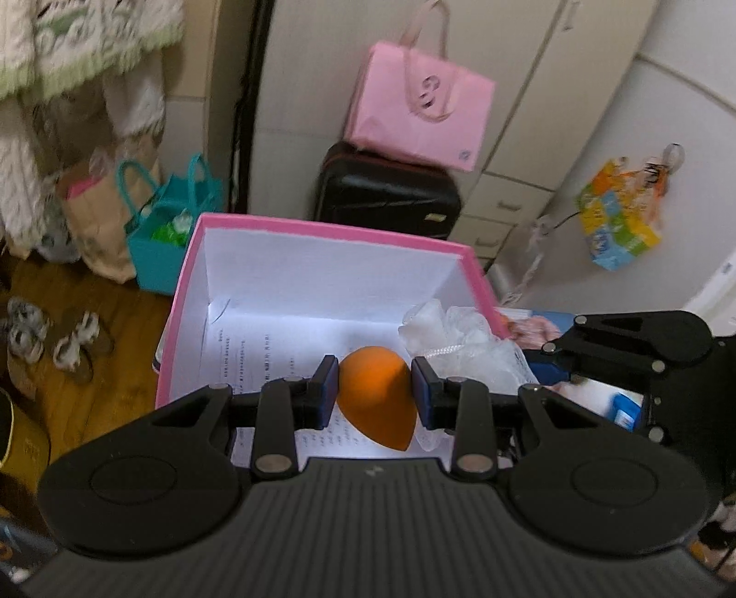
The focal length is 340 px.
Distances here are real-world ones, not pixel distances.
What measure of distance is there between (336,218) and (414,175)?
0.711 ft

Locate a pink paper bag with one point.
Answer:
[418, 106]

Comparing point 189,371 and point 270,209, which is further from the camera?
point 270,209

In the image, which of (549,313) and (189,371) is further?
(549,313)

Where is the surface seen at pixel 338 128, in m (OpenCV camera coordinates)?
(-0.087, -0.413, 0.840)

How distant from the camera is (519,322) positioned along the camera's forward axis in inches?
13.97

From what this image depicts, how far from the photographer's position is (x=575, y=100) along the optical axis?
810mm

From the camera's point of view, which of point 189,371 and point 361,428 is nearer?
point 361,428

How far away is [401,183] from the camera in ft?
2.54

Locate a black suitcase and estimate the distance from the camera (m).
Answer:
(387,192), 0.764 m

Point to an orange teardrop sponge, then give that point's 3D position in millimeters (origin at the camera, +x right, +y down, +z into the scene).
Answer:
(376,400), at (2, 51, 143)

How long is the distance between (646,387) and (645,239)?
81.5cm

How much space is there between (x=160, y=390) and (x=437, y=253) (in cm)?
20.7

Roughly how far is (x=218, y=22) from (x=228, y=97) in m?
0.28

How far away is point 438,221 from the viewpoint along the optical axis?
0.83m

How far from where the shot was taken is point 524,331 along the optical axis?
33.7 cm

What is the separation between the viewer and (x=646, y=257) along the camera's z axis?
0.71m

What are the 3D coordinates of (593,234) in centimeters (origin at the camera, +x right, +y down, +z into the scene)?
(62.1, -13.9, 80.8)

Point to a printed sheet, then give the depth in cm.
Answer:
[256, 348], 26.6 cm

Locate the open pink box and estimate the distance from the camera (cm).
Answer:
[330,232], 23.2 cm

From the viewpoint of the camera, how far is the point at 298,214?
1.05 metres

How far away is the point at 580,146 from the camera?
94.7 cm
